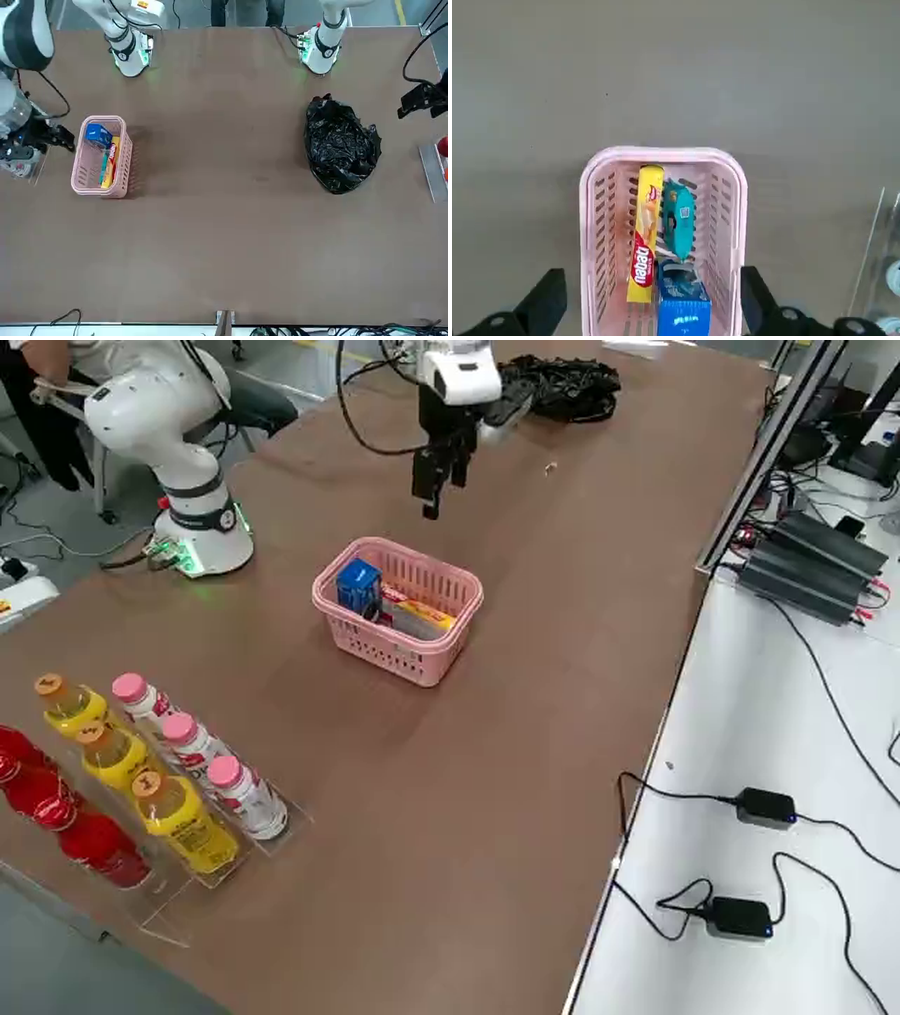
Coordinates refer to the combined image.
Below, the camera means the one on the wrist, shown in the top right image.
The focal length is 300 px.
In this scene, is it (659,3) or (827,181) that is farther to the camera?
(827,181)

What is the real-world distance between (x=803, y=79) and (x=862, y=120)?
12.5 centimetres

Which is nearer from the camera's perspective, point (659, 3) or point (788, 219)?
point (659, 3)

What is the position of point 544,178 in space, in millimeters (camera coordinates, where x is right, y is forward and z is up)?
(-220, 490, -17)

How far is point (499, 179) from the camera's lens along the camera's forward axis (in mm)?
487

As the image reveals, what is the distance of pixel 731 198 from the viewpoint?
1.220 ft

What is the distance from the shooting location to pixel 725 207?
40.3cm

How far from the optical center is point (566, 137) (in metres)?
0.485

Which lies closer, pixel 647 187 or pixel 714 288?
pixel 647 187

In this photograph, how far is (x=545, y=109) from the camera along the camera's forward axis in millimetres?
479

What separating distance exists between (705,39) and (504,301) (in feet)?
1.839

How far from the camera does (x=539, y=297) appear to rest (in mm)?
111

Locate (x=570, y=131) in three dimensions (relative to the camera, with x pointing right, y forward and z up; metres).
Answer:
(-0.173, 0.484, 0.061)

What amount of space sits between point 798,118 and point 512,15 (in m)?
0.492

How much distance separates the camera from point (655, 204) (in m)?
0.405

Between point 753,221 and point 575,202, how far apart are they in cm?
30.5

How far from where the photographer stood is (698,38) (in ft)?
1.569

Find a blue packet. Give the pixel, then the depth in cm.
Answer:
(683, 310), 34.2 cm
